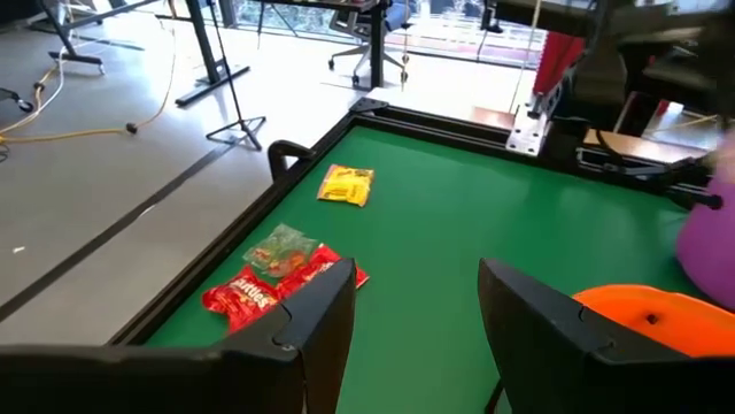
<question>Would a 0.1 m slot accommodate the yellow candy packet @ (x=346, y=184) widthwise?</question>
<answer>Yep.</answer>
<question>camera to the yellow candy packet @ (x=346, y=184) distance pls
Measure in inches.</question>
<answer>22 in.</answer>
